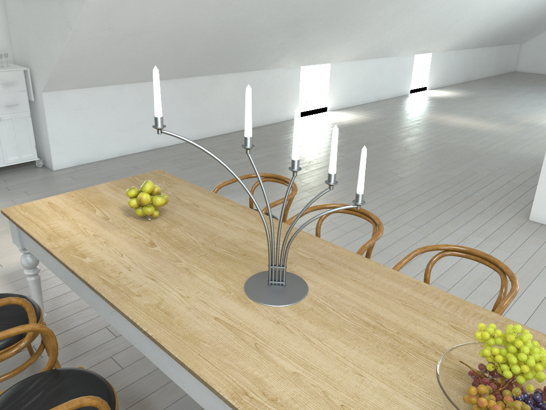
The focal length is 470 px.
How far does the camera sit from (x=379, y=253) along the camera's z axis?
3.89 metres

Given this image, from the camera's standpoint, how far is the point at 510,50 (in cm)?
1535

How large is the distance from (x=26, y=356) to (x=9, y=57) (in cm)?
416

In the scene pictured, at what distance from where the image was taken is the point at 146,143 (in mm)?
6358

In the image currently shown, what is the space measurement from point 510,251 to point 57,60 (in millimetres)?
4595

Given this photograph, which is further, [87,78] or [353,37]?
[353,37]

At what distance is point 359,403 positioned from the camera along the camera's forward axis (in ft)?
4.53

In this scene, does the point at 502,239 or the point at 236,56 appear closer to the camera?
the point at 502,239

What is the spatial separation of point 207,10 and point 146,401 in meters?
4.00

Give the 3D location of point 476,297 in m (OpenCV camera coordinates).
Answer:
(1.43, 0.75, 3.33)

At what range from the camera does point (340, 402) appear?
1385 mm

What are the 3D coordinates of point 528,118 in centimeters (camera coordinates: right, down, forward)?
(487, -137, 901)

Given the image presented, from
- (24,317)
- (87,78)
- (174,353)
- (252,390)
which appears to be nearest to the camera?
(252,390)

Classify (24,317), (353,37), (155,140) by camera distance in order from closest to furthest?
1. (24,317)
2. (155,140)
3. (353,37)

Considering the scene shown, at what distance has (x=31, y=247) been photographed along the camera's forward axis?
249 centimetres

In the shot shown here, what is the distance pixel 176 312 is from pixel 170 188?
4.23 ft

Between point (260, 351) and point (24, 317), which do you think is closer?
point (260, 351)

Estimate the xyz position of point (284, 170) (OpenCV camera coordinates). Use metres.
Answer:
(0.15, -0.25, 5.80)

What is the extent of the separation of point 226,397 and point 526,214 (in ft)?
14.0

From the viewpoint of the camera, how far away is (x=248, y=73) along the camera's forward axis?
24.1ft

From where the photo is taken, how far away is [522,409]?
1.13 metres

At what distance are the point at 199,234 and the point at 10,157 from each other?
4017 mm

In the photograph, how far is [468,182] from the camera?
5553mm
